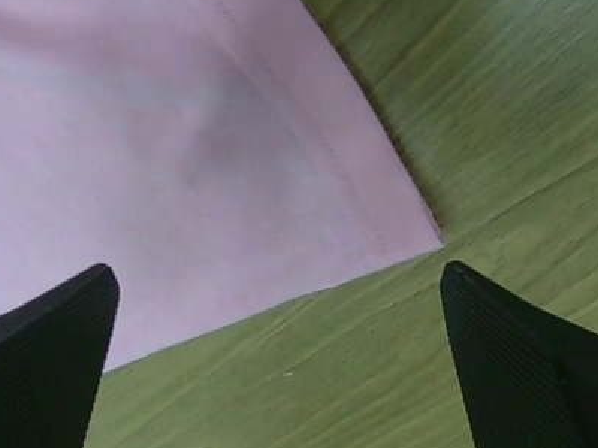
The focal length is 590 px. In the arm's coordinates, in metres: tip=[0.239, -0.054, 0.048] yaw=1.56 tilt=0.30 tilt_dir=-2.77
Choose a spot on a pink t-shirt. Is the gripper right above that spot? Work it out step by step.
Pink t-shirt: pixel (74, 76)
Where the gripper would land: (291, 199)
Offset right in the picture ≈ -0.059 m
Offset up in the picture ≈ 0.038 m
Picture right, in the arm's axes = (cos(yaw), sin(yaw)) = (cos(1.56), sin(1.56)) = (0.011, 1.000)
Picture up, in the arm's axes = (-sin(yaw), cos(yaw)) = (-1.000, 0.011)
Move = offset right × picture right + offset up × picture up = -0.059 × (0.011, 1.000) + 0.038 × (-1.000, 0.011) = (-0.039, -0.059) m
Target = tip + move = (0.239, -0.054) + (-0.039, -0.059) = (0.200, -0.113) m
Length of the move = √((-0.039)² + (-0.059)²) = 0.071 m
Lined up (within 0.02 m)? 0.071 ≥ 0.02, so no
